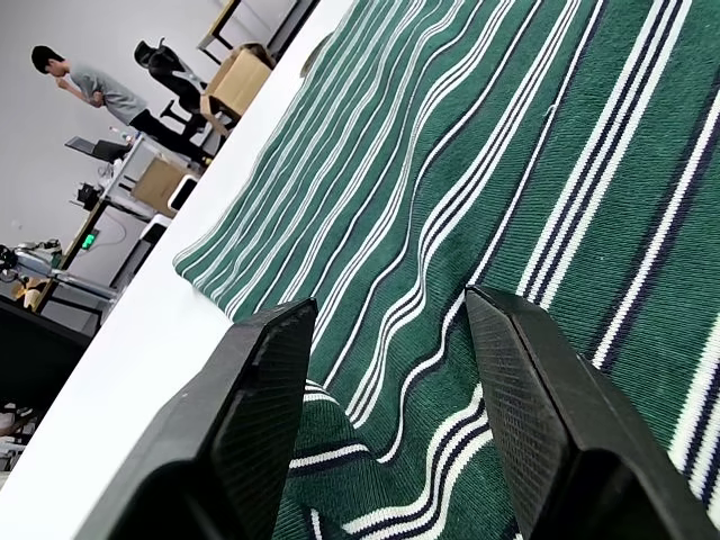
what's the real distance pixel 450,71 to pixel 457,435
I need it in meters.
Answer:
0.160
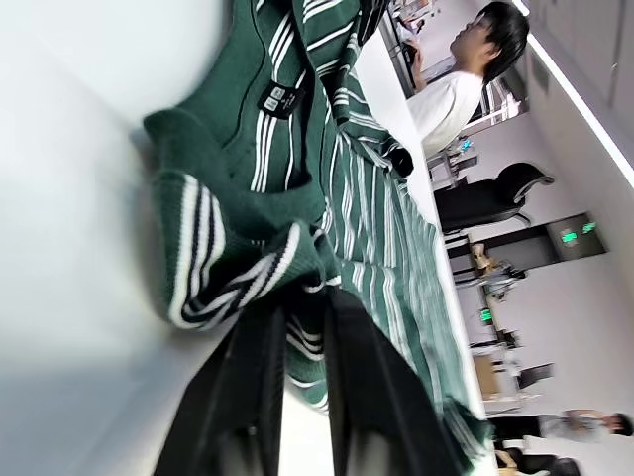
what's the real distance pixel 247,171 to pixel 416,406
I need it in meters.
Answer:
0.099
